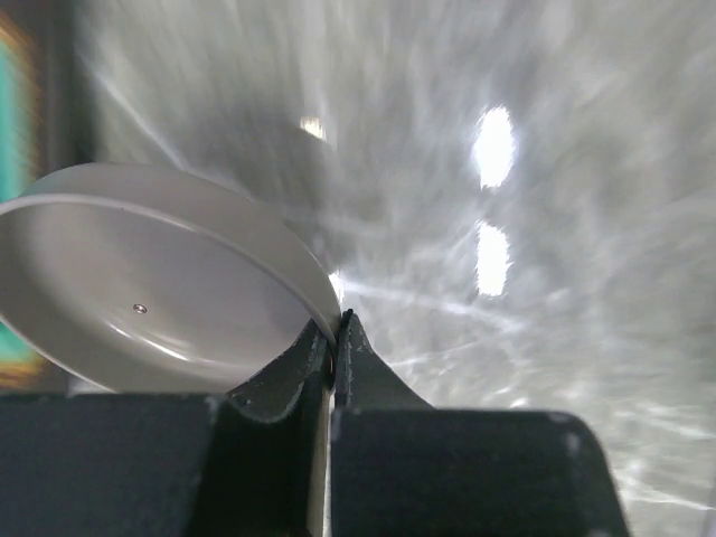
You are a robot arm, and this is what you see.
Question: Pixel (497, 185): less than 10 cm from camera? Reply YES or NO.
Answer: NO

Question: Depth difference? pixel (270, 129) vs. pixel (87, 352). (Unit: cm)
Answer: 2.8 cm

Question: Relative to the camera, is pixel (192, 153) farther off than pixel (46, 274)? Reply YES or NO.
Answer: YES

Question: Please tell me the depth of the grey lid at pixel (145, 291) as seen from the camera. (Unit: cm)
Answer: 16.1 cm

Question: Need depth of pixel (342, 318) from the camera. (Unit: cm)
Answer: 13.9 cm

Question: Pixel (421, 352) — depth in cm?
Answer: 22.8 cm

